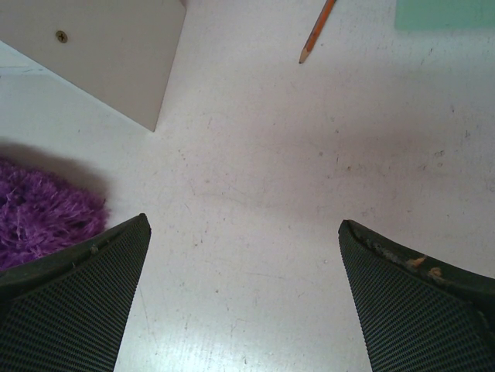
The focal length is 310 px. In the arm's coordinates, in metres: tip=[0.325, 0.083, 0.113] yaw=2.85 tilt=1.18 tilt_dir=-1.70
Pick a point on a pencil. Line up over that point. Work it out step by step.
Pencil: pixel (326, 12)
Going straight down, the gripper lands at: (292, 245)
Gap right in the image: about 0.041 m
Gap up in the image: about 0.202 m
Image right, in the arm's axes = (cos(yaw), sin(yaw)) = (cos(2.85), sin(2.85)) = (-0.958, 0.287)
Image up, in the arm's axes = (-sin(yaw), cos(yaw)) = (-0.287, -0.958)
Move = gap right * image right + gap up * image up = 0.041 * (-0.958, 0.287) + 0.202 * (-0.287, -0.958) = (-0.097, -0.182) m
Goal = tip + move = (0.325, 0.083) + (-0.097, -0.182) = (0.228, -0.099) m
Length of the move = sqrt((-0.097)^2 + (-0.182)^2) = 0.206 m
Lined up before the move (within 0.02 m)? 0.206 >= 0.02, so no
